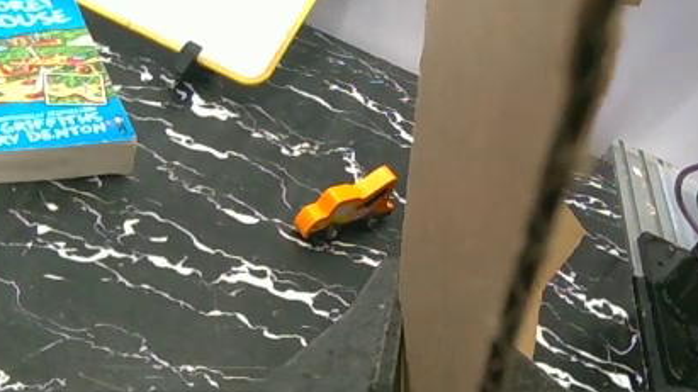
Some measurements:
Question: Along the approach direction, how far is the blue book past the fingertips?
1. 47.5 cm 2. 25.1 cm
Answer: 2

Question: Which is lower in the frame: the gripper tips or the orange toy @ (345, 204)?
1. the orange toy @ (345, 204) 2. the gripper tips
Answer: 2

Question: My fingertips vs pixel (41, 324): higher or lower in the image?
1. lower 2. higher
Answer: 2

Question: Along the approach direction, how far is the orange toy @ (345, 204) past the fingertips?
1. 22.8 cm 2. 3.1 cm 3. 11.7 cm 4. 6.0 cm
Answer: 1

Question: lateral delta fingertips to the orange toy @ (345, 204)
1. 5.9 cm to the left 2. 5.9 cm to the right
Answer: 1

